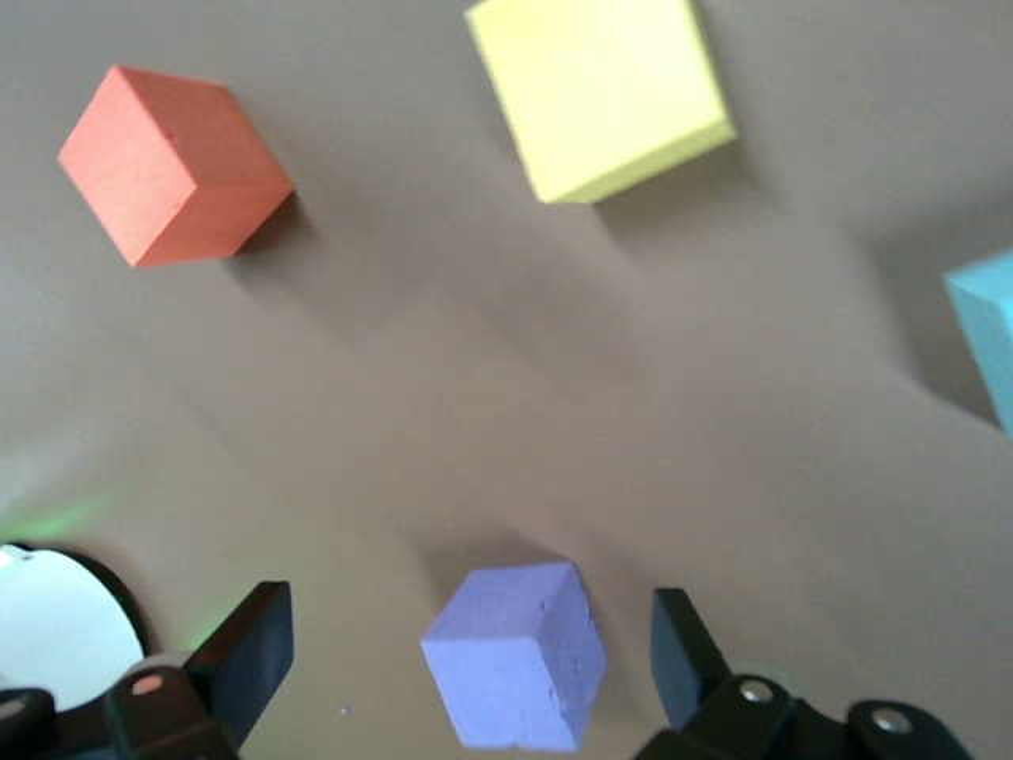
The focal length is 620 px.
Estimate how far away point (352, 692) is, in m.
0.40
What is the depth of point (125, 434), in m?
0.41
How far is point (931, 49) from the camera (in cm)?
19.7
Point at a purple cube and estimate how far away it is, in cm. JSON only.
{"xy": [515, 656], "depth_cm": 25.7}
